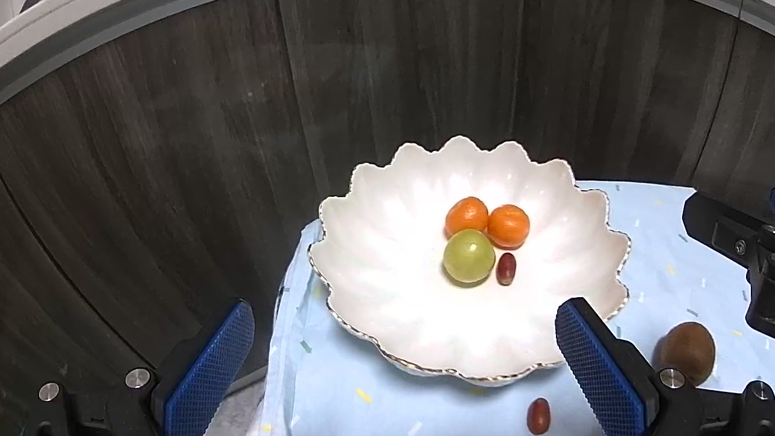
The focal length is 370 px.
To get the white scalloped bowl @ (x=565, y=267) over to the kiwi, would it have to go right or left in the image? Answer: Right.
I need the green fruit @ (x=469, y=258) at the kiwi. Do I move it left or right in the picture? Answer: Right.
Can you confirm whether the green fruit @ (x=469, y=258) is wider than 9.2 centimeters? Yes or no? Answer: No.
